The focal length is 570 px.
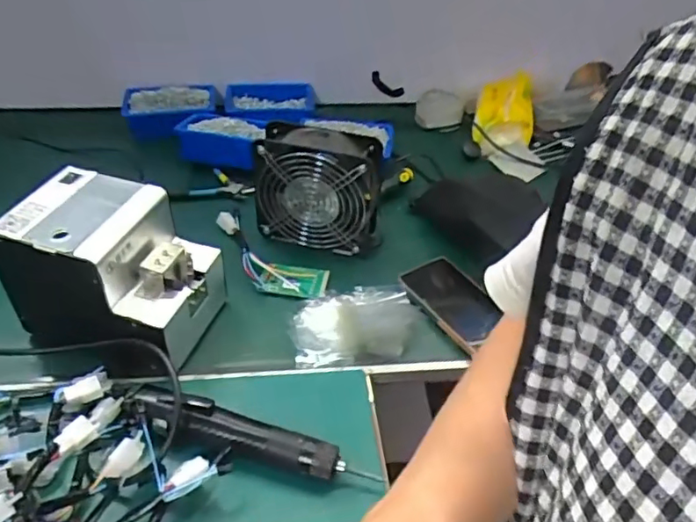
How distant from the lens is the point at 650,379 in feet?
0.680

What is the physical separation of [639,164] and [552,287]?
63 mm

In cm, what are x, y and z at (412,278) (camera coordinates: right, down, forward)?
(7.8, 2.1, 69.6)

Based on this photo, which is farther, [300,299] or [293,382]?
[300,299]

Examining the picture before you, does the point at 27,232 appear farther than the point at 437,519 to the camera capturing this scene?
Yes

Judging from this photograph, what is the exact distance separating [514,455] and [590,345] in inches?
3.02

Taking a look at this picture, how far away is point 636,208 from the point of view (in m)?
0.226

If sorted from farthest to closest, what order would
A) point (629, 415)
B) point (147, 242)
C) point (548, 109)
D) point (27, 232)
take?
point (548, 109), point (147, 242), point (27, 232), point (629, 415)

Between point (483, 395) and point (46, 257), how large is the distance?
420 mm

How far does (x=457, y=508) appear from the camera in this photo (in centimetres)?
24.3

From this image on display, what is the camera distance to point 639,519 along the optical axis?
199mm

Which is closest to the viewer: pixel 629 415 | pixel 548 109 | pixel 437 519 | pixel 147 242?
pixel 629 415

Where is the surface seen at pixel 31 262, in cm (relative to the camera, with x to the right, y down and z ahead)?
(-29.9, 0.1, 53.3)

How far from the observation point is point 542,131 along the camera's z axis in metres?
0.983

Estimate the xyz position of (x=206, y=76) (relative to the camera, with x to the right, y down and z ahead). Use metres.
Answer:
(-0.277, -0.363, 1.114)

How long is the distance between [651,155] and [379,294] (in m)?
0.431

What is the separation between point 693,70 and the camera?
22.4 centimetres

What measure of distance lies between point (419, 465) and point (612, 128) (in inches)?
6.97

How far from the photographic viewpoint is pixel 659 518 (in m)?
0.193

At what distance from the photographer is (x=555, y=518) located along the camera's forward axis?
0.237 metres

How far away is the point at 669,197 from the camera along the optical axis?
0.213 m

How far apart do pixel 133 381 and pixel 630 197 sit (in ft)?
1.630

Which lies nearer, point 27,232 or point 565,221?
point 565,221
